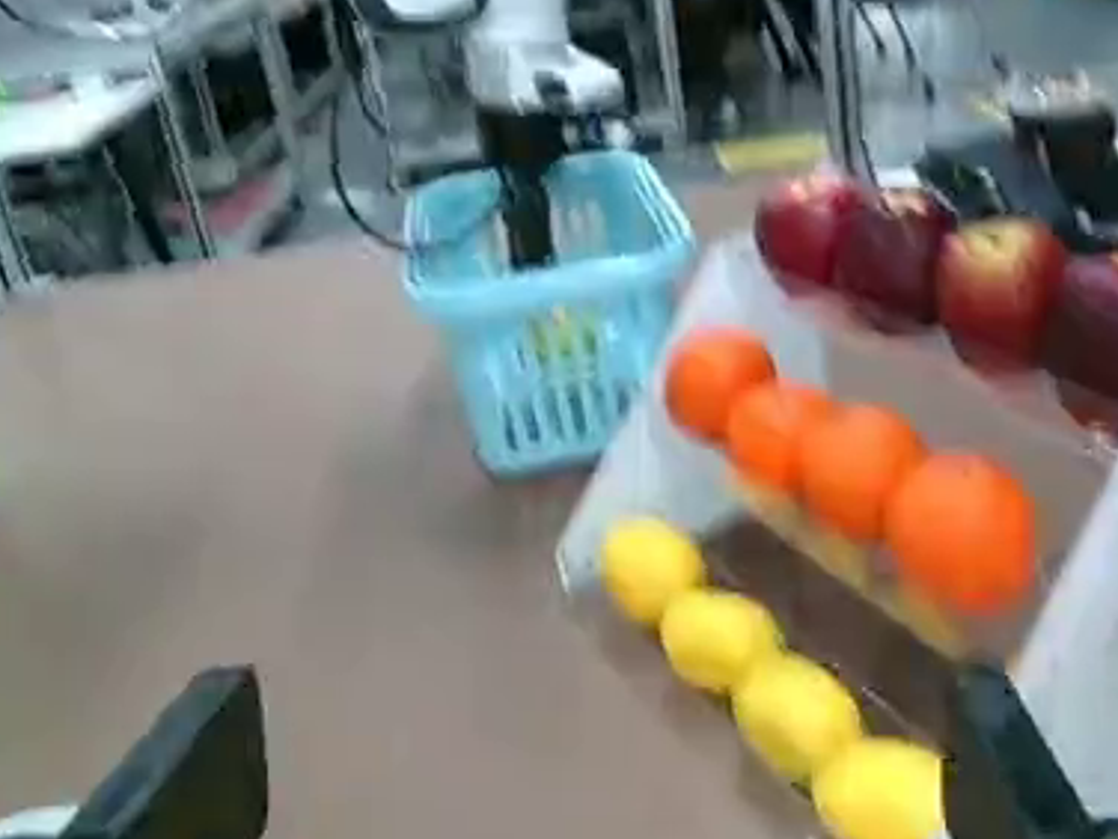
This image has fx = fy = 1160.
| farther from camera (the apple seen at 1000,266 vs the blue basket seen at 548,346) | blue basket |
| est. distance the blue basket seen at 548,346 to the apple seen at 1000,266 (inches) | 15.4 |
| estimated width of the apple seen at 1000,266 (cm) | 6.2 |
